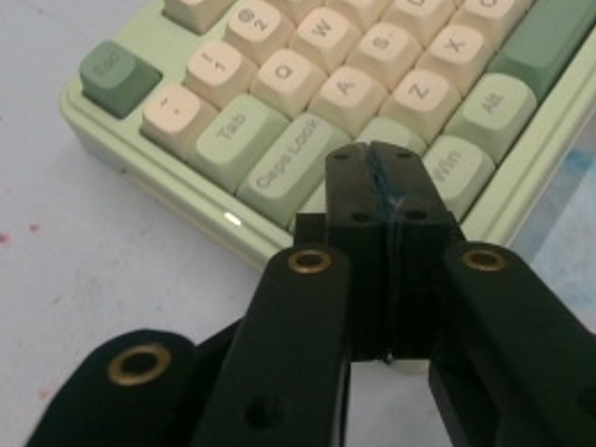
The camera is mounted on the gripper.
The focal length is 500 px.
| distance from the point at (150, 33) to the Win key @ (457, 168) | 4.4 inches. |
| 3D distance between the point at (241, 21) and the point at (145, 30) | 1.5 inches. |
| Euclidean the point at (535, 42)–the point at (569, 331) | 4.1 inches. |
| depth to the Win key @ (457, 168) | 4.9 inches. |
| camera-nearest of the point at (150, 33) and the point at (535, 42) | The point at (535, 42). |
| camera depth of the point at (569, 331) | 2.4 inches. |
